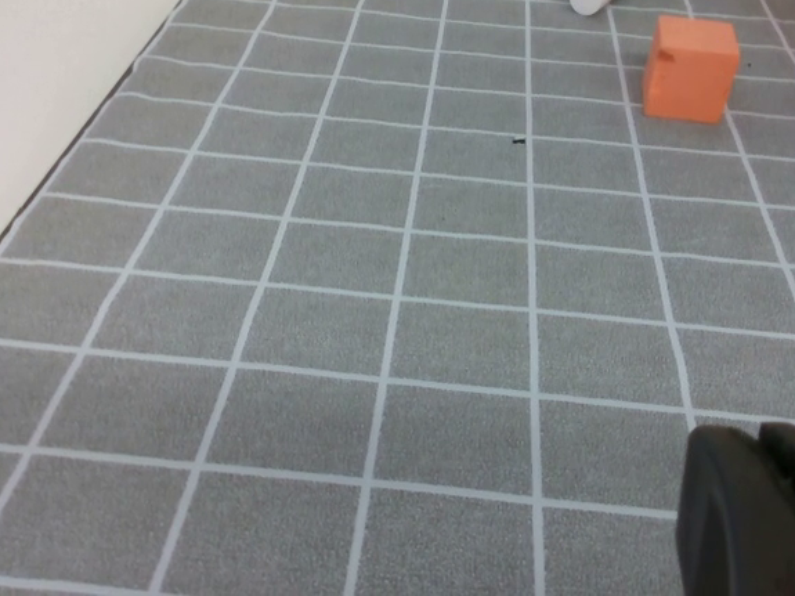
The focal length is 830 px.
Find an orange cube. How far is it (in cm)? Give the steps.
Location: (691, 69)
Opposite edges: (685, 119), (697, 20)
Apparent size = sqrt((697 - 685)^2 + (119 - 20)^2) = 100 px
Actual size ≈ 4.8 cm
Depth = focal length * actual size / apparent size = 830 * 4.8 / 100 = 39.8 cm
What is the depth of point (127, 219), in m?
0.336
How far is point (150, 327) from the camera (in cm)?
29.1
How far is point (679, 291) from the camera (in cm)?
31.7
